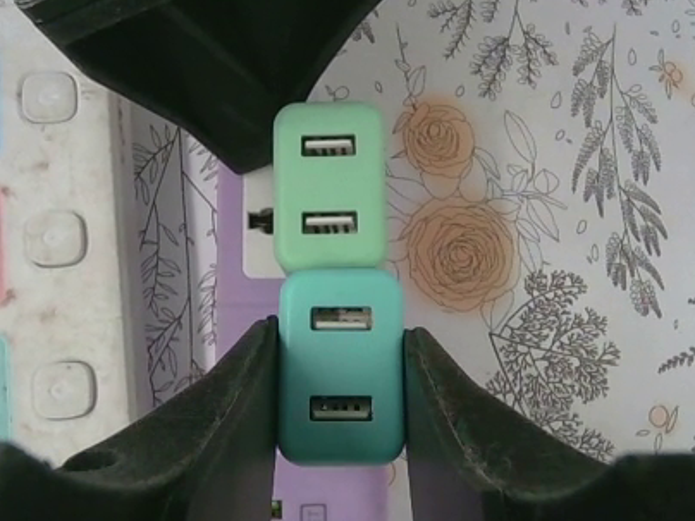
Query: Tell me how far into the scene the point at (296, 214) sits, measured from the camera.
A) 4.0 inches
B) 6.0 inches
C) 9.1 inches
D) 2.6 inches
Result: B
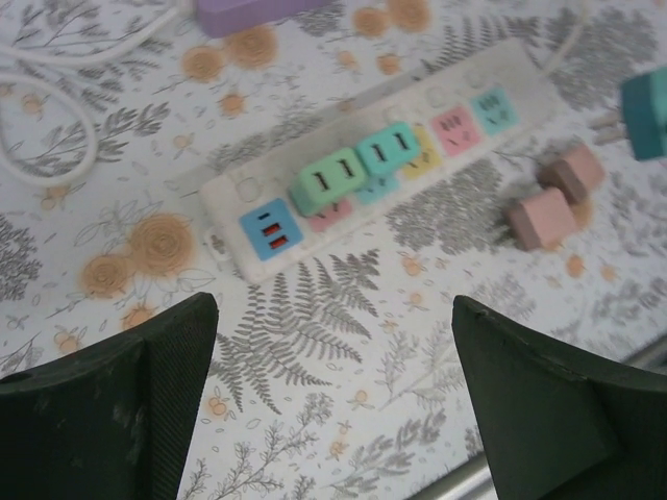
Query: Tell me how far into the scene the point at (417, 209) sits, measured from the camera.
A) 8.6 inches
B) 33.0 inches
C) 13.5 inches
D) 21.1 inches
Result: C
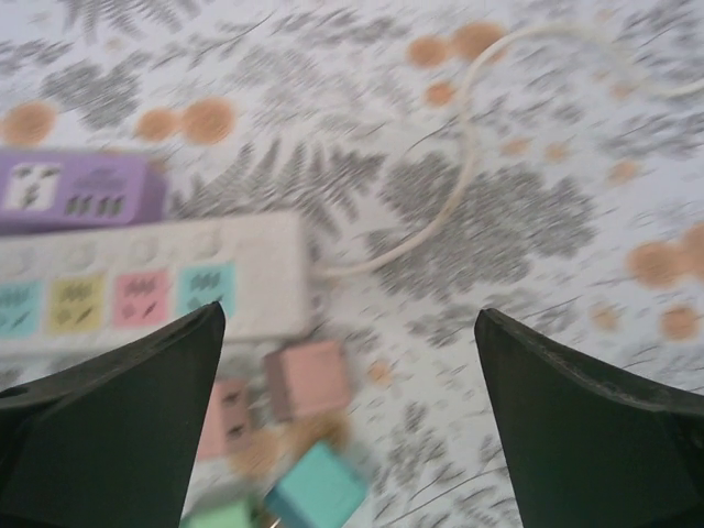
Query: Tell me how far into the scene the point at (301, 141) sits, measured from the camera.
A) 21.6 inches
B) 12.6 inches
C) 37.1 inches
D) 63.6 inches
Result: B
